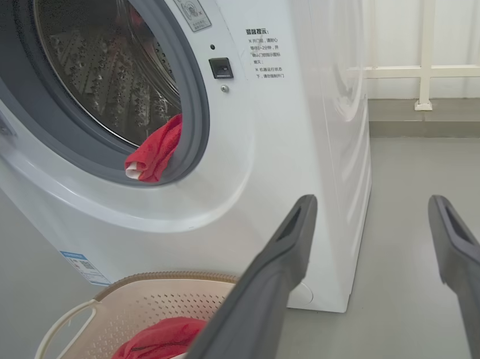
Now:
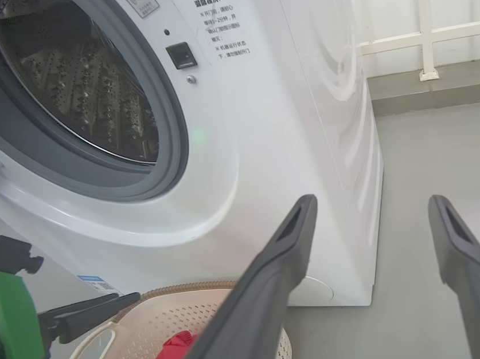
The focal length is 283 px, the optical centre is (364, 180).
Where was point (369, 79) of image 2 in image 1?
[369, 101]
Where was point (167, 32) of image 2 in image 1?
[212, 47]
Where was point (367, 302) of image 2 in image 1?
[343, 310]
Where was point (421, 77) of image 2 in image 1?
[416, 106]
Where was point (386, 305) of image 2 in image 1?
[360, 314]
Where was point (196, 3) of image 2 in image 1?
[247, 31]
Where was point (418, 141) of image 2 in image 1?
[407, 165]
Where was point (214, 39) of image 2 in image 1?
[255, 61]
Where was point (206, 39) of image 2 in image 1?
[249, 60]
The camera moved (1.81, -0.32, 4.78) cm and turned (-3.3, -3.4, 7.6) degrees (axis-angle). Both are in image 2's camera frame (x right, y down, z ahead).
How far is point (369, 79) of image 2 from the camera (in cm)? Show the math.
Same point in image 1: (369, 101)
Lens distortion: small
Corrected for the turn = (369, 101) rotated by (3.3, 3.4, -7.6) degrees = (374, 82)
Disparity in x = 374 - 369 = 5 px, too small to triangulate
Estimated depth ≈ 128.4 cm
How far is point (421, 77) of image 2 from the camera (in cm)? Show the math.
Same point in image 1: (416, 106)
Lens distortion: small
Corrected for the turn = (416, 106) rotated by (3.3, 3.4, -7.6) degrees = (423, 80)
Disparity in y = 80 - 77 = 3 px, too small to triangulate
Estimated depth ≈ 115.9 cm
